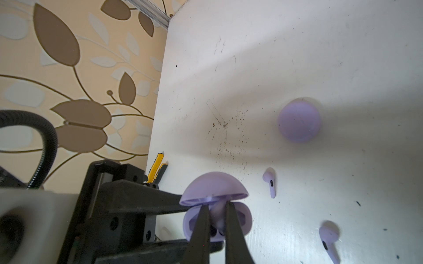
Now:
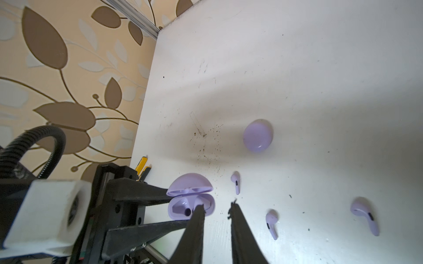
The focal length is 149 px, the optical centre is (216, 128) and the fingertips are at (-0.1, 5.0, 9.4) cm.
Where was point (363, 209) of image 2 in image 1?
out of view
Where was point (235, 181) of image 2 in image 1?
[269, 181]
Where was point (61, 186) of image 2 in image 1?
out of view
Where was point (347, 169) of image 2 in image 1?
out of view
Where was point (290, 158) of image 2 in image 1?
[352, 148]
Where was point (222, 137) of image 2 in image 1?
[248, 126]
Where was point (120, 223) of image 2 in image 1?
[118, 243]
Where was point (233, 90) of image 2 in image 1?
[259, 67]
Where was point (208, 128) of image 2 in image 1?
[229, 116]
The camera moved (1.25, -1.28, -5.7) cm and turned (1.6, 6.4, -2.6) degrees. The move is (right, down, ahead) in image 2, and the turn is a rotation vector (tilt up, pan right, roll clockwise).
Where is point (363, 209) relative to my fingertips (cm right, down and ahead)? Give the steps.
Same point in image 1: out of view, so can't triangulate
Depth by eye: about 16.7 cm
Right of the camera: about 16.6 cm
Down from the camera: about 8.6 cm
From the fingertips = (right, down, depth) - fingertips = (16.6, 8.6, 16.7) - (-0.1, 5.0, 9.4) = (16.7, 3.6, 7.3) cm
Between the fingers? no
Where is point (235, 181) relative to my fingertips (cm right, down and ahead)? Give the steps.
Same point in image 1: (269, 181)
Lens distortion: small
Without the rotation = (269, 181) rotated by (-1.6, -6.4, 2.6) degrees = (249, 186)
Disparity in x = 249 - 235 = 14 px
Pixels from centre = 249 - 216 = 33 px
Depth = (focal length * move right - pixels from centre * move ahead) / disparity = (149 * 1.25 - 33 * (-5.7)) / 14 = (186.25 - (-188.1)) / 14 = 374.35 / 14 = 26.7 cm
Right of the camera: about 3.4 cm
Down from the camera: about 9.0 cm
From the fingertips = (right, down, depth) - fingertips = (3.4, 9.0, 26.7) - (-0.1, 5.0, 9.4) = (3.5, 4.0, 17.3) cm
Between the fingers? no
